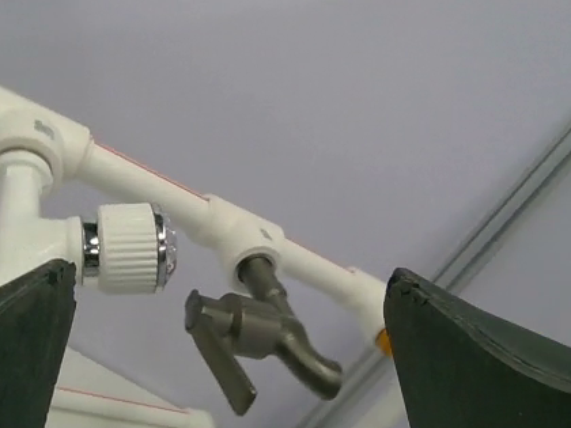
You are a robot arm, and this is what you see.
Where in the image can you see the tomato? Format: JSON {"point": null}
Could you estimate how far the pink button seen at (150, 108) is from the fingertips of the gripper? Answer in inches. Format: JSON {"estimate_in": null}
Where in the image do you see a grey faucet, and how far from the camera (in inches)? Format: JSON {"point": [264, 339], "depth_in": 9.8}
